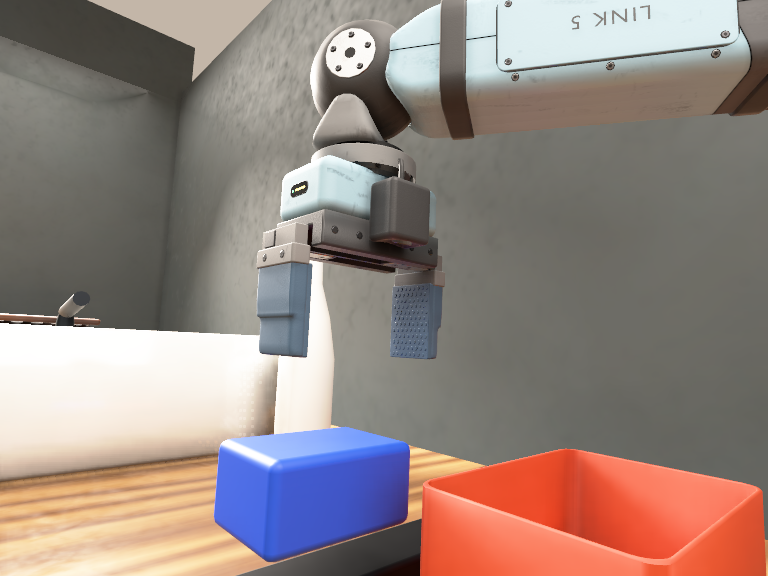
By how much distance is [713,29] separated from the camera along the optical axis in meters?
0.239

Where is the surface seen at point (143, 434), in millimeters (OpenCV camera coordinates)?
(-305, 186, 603)

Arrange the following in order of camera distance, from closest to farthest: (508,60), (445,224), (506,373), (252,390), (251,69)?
(508,60) → (252,390) → (506,373) → (445,224) → (251,69)

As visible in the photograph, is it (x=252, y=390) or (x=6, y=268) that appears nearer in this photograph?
(x=252, y=390)

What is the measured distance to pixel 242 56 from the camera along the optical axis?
2152 millimetres

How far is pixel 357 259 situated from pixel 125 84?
2859 mm

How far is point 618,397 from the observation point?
31.21 inches

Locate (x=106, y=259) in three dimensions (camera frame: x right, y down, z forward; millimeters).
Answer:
(-1436, -147, 2456)

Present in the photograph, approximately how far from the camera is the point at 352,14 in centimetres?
151.9

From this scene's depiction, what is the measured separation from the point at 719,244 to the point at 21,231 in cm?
268.1

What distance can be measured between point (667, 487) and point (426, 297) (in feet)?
0.706

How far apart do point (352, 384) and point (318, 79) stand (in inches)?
42.87

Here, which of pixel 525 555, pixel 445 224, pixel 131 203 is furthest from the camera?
pixel 131 203

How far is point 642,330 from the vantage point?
2.548ft

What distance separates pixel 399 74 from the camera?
0.929 ft

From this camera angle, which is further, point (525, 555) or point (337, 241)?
point (337, 241)

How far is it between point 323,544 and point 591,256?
750 mm

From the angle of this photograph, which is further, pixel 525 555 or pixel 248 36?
pixel 248 36

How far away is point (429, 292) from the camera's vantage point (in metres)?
0.326

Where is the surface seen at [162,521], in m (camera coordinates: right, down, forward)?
(-0.198, 0.209, 0.424)

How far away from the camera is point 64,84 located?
2.376 meters

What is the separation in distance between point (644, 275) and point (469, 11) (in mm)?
649

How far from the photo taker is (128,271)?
2522 millimetres
